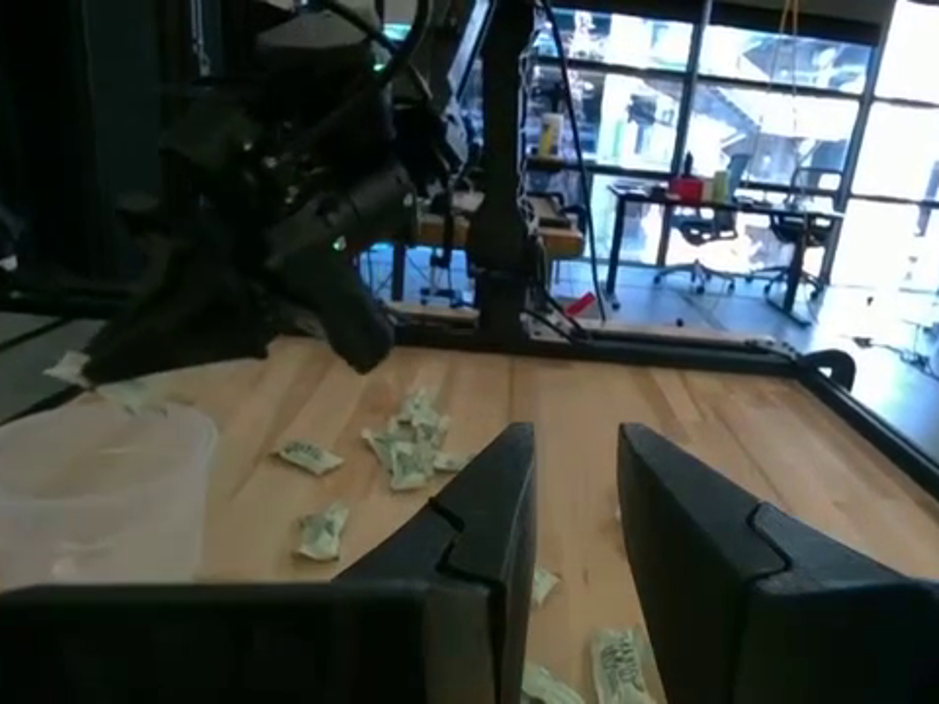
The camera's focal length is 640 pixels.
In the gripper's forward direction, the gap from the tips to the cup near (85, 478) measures 7.9 in.
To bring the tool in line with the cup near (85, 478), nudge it left.
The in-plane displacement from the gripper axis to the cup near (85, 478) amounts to 9.9 in left and 5.1 in down.
